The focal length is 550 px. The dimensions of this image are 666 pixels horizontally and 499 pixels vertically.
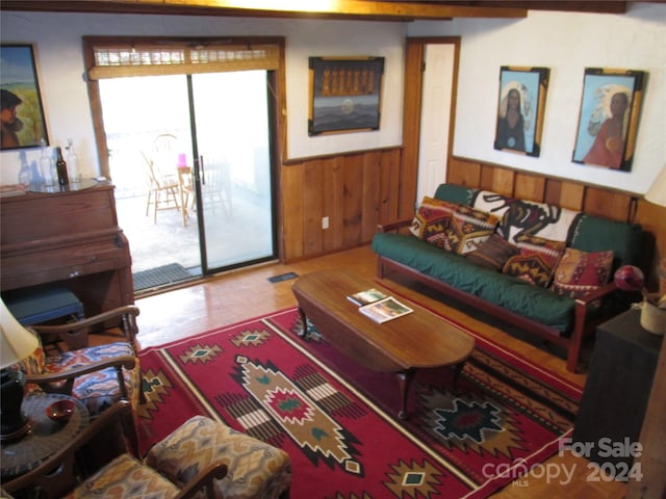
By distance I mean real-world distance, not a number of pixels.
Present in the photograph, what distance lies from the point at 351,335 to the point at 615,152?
2.42m

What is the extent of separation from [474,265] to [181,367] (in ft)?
7.55

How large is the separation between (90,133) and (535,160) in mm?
3550

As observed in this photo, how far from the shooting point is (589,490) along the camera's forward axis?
2682 millimetres

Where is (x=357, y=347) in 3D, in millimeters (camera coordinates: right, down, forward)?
(147, 590, 3293)

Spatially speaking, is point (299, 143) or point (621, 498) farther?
point (299, 143)

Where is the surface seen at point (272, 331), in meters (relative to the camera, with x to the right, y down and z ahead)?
(-0.46, 0.61, 4.12)

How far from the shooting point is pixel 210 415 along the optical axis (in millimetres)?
3180

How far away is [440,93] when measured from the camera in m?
5.61

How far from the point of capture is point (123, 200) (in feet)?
23.6

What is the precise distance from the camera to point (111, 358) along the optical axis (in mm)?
2787

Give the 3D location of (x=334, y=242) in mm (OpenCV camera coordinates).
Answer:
(16, -70, 5715)

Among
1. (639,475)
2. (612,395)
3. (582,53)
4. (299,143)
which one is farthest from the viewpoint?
(299,143)

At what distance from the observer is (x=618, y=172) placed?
4.05 meters

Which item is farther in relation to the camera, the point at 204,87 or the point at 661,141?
the point at 204,87

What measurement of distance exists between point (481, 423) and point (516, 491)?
486 mm

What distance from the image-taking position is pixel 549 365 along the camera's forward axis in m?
3.68

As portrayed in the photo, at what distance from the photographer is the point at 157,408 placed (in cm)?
324

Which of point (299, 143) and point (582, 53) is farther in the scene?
point (299, 143)

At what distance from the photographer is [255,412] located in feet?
10.5

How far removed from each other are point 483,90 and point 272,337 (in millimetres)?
2876

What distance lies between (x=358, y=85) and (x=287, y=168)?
108 cm

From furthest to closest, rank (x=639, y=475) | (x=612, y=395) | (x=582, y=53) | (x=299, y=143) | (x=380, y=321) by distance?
(x=299, y=143), (x=582, y=53), (x=380, y=321), (x=612, y=395), (x=639, y=475)
